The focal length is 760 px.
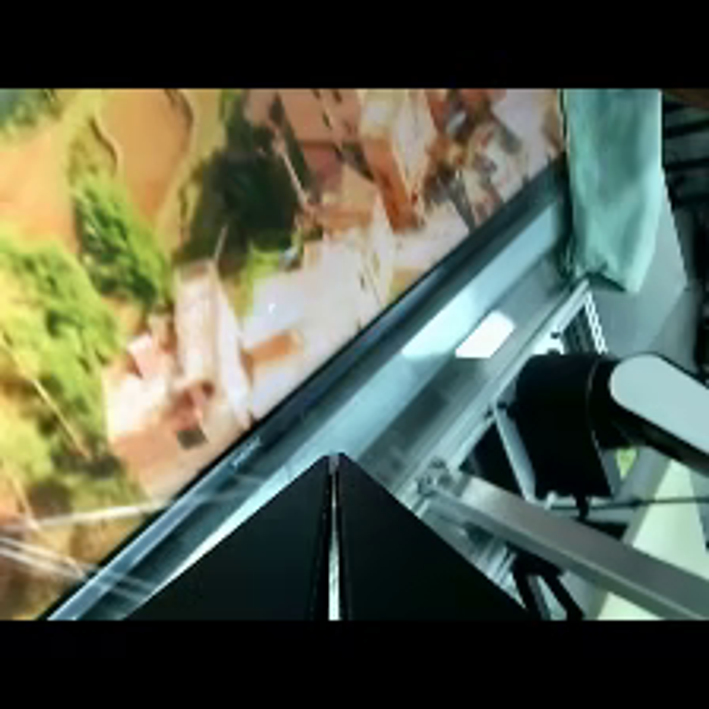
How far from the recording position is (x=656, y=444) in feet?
2.065

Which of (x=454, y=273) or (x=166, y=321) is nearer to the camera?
(x=166, y=321)

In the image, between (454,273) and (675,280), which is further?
(675,280)

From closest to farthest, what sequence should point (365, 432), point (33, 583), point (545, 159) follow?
1. point (33, 583)
2. point (365, 432)
3. point (545, 159)

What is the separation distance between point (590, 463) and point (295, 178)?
1.189 ft

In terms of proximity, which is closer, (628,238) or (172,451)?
(172,451)

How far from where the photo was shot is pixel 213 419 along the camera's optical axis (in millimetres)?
488

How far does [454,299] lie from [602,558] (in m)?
0.274

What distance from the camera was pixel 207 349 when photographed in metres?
0.483

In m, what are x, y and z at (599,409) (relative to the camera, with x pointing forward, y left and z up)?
(0.660, -0.234, -0.038)

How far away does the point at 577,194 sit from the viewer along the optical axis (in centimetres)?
81.7

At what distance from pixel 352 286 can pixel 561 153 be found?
14.83 inches

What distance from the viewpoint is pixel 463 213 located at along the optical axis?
0.699 metres

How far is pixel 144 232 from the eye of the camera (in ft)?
1.465

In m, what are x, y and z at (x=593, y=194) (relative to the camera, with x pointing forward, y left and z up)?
(0.822, -0.284, 0.186)

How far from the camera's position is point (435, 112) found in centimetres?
66.5

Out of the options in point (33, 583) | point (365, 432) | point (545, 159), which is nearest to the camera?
point (33, 583)

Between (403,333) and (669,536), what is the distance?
53.5 cm

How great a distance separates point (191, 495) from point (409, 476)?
0.645 feet

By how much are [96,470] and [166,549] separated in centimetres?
7.1

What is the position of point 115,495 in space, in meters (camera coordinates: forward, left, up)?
(0.435, 0.123, -0.074)

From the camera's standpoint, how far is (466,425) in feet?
2.140

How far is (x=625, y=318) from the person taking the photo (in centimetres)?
93.9
